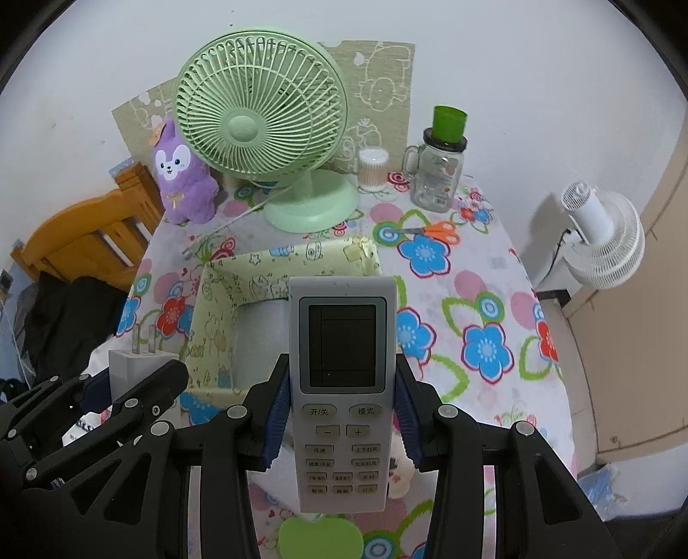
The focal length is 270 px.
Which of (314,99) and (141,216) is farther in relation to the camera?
(141,216)

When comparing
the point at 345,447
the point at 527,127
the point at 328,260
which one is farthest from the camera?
the point at 527,127

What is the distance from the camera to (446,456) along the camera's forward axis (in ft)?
0.20

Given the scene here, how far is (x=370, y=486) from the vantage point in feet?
0.33

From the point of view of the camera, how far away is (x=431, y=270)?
37.0cm

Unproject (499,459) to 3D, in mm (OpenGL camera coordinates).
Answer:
(50, -52, -60)

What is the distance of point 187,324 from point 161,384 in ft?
0.92

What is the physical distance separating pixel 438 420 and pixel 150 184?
2.133ft

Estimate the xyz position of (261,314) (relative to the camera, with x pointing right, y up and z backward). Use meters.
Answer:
(-0.105, -0.026, -0.335)

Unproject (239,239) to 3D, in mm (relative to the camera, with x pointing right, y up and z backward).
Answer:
(-176, 94, -425)

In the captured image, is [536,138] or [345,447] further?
[536,138]

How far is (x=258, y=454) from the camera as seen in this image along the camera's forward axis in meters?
0.06

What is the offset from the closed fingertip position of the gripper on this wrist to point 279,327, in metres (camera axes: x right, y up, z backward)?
(-0.080, -0.005, -0.197)

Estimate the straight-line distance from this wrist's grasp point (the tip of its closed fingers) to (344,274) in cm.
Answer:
18.9

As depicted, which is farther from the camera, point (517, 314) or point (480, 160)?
point (480, 160)

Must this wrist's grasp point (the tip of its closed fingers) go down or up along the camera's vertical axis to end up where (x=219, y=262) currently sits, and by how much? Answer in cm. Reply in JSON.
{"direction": "up", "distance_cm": 7.2}

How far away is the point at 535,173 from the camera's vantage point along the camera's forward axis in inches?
19.54

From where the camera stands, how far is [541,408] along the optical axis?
249 millimetres

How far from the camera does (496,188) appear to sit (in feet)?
1.81

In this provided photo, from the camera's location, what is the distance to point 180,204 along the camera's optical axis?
410 mm

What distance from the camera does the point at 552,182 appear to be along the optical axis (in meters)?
0.51

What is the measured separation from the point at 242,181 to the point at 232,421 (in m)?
0.55

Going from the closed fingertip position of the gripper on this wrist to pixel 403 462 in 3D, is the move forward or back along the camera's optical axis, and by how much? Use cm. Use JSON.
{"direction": "forward", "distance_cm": 10.5}

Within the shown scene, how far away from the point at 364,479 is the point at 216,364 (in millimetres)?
213

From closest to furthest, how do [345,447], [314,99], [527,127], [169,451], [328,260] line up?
1. [169,451]
2. [345,447]
3. [314,99]
4. [328,260]
5. [527,127]

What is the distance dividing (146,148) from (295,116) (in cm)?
42.5

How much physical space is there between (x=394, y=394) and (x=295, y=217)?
0.37m
